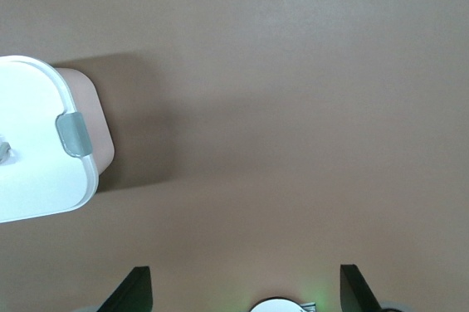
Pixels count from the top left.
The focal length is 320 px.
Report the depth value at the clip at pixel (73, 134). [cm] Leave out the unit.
45.9
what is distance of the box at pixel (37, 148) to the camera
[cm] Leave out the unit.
46.4
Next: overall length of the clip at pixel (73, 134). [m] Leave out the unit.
0.066
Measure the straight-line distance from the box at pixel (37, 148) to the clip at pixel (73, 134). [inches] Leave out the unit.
2.3
